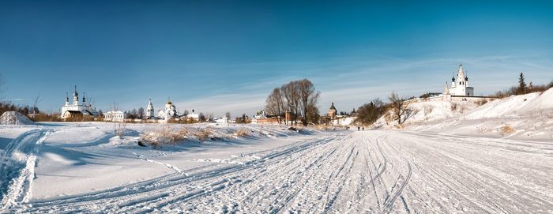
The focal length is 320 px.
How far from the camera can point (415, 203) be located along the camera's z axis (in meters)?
4.16

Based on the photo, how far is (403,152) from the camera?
11086 millimetres

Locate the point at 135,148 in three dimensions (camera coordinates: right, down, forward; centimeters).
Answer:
(-404, 120, 927)

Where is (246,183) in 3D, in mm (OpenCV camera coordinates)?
(-490, 1269, 5363)

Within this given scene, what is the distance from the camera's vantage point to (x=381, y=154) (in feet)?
34.3

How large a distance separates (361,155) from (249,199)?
6702 mm

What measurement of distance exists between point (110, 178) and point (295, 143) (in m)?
11.5

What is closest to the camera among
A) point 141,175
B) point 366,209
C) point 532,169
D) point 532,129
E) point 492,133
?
point 366,209

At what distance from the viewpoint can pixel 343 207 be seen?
3938 mm

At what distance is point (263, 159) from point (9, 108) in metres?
15.4

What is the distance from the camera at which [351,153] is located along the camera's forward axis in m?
10.8

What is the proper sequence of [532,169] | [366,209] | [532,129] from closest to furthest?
[366,209]
[532,169]
[532,129]

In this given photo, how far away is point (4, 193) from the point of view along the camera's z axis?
4.09 meters

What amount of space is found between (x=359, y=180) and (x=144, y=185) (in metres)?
3.54

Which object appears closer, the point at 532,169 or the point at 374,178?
the point at 374,178

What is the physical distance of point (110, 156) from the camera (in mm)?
7535

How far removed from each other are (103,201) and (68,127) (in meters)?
10.0

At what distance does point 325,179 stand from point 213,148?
6518mm

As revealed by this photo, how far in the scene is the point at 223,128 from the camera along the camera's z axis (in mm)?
18984

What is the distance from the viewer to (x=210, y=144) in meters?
12.6

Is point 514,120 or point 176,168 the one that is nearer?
point 176,168

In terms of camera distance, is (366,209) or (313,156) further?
(313,156)

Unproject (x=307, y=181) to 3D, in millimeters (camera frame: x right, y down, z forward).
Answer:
(542, 1290, 5629)
